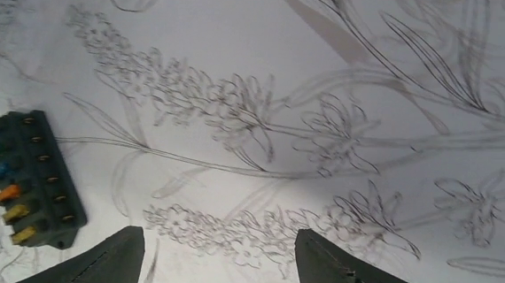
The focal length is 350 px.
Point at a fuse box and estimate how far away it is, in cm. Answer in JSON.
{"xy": [27, 190], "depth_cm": 23.9}
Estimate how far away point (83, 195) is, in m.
0.259
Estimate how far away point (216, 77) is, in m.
0.215
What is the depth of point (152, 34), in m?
0.227
